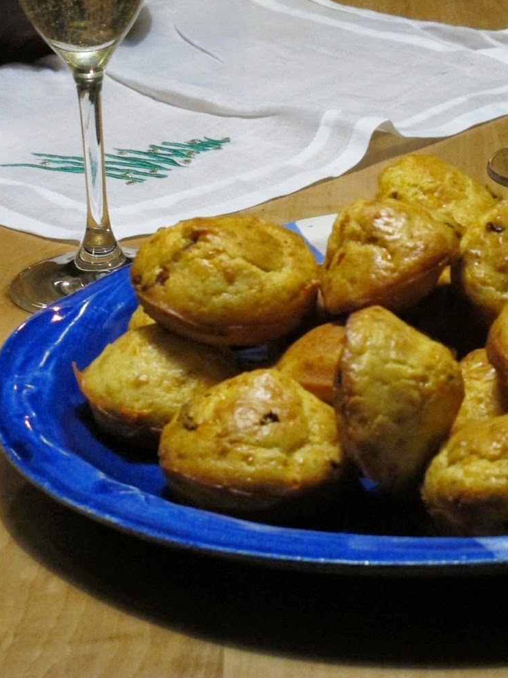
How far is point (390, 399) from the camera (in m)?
0.804
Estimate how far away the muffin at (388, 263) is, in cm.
85.8
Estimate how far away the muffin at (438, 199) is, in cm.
94.5
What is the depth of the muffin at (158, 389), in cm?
85.6
